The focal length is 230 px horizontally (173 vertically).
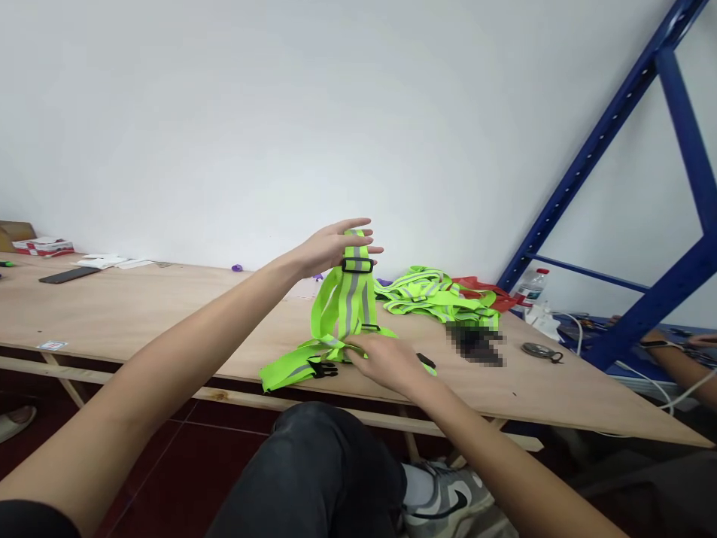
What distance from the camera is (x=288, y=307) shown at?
2.202ft

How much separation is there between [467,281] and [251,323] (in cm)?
95.7

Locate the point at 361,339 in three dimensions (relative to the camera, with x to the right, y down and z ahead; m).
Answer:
(0.001, 0.139, 0.361)

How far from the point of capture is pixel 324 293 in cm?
38.7

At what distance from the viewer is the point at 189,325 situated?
0.625ft

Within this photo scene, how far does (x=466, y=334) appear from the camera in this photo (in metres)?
0.69

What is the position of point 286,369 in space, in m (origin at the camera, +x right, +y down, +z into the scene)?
(-0.114, 0.210, 0.352)

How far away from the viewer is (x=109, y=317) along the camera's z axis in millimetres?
458

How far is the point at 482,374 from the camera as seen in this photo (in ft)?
1.89

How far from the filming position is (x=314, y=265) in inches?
10.69

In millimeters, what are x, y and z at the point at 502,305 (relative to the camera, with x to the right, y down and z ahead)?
(487, 170, 982)

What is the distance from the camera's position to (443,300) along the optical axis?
82.2cm

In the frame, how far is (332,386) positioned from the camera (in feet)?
1.44

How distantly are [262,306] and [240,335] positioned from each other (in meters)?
0.04

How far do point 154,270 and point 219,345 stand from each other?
0.87m

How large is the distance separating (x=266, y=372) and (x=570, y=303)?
1391mm

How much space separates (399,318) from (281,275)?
1.911 ft
